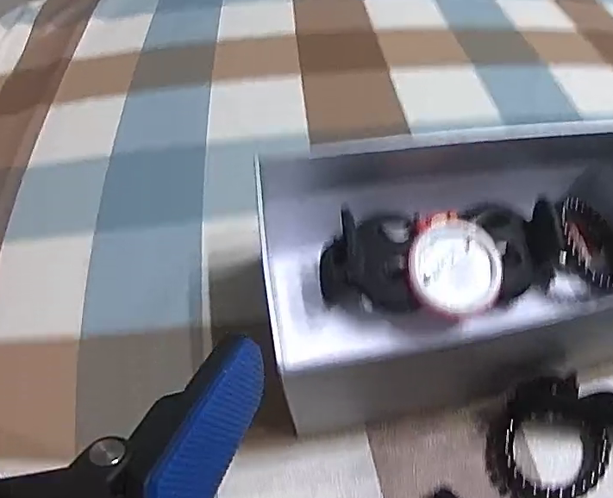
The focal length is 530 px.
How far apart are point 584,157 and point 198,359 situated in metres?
0.211

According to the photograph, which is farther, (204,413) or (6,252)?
(6,252)

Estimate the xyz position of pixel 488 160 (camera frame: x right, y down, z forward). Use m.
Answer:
(0.084, -0.041, 0.233)

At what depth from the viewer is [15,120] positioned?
34.8 cm

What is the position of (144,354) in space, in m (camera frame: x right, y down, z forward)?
(-0.076, 0.048, 0.235)

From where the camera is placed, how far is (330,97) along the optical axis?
0.344 meters

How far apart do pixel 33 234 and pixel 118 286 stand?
0.073m

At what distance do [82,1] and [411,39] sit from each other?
0.328 meters

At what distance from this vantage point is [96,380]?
0.743 ft

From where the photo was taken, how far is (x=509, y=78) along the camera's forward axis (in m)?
0.356

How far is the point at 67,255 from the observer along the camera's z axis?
10.68 inches

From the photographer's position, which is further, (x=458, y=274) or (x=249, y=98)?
(x=249, y=98)

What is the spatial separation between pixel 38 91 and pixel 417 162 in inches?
12.28

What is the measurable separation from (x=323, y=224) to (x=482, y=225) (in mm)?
74

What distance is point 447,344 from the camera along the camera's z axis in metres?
0.161

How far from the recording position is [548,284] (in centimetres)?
24.0

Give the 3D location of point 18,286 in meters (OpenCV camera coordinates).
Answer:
(-0.160, 0.023, 0.259)

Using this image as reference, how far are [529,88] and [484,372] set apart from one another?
0.251 metres

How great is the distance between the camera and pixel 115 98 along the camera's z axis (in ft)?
1.168

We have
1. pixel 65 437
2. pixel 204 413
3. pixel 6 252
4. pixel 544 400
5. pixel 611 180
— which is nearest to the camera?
pixel 204 413

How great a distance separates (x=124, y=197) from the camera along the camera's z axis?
29.5cm

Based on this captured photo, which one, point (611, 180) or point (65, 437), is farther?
point (611, 180)

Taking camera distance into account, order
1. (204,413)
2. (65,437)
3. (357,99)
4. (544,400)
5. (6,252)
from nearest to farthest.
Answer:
(204,413) → (544,400) → (65,437) → (6,252) → (357,99)
